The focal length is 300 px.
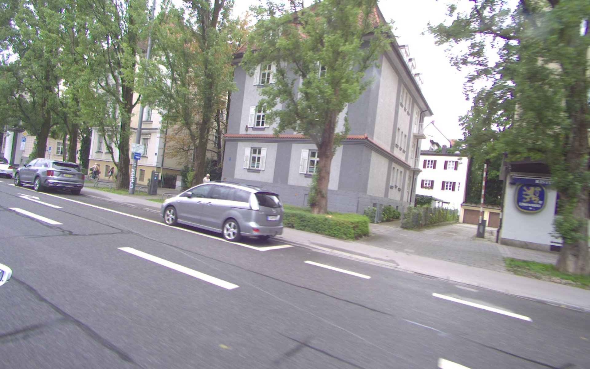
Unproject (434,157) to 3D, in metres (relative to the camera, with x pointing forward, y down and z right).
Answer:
(49.51, -5.53, 22.50)

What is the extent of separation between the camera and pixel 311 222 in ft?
40.4

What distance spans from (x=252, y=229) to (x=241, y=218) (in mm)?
424

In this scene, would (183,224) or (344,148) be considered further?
(344,148)

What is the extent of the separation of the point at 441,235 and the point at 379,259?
964 centimetres

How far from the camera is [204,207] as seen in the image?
30.4ft

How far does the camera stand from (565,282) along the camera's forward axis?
820 cm

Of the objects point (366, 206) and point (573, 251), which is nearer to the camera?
point (573, 251)

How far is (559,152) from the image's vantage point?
936 centimetres

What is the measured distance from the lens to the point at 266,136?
24.0 metres

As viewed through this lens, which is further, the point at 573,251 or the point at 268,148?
the point at 268,148

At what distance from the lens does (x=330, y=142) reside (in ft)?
43.3

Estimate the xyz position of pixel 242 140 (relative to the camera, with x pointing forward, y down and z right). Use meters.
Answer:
(25.49, -4.22, -4.49)

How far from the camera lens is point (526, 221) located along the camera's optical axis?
15049 mm

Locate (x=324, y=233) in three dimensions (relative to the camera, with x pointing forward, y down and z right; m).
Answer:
(11.76, 1.53, 1.09)

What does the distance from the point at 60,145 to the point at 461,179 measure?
2781 inches

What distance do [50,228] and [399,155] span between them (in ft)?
82.2

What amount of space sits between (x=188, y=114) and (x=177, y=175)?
16.8m

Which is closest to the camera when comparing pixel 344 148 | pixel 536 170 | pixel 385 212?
pixel 536 170

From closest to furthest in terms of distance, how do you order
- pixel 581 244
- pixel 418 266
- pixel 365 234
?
pixel 418 266 → pixel 581 244 → pixel 365 234

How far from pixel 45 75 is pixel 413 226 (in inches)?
1237

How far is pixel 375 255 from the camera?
29.6 feet

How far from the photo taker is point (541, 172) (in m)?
14.7
